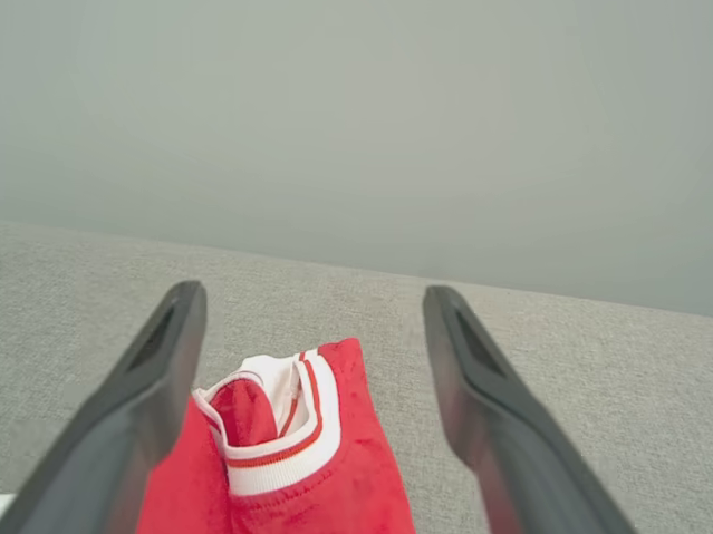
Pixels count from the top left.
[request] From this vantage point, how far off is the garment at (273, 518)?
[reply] 0.215 meters
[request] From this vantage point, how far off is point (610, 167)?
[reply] 0.613 meters
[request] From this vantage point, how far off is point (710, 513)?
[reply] 0.295 meters
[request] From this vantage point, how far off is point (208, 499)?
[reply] 0.228 meters
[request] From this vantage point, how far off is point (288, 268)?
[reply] 0.471 meters
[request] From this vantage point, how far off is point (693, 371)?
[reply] 0.400 meters
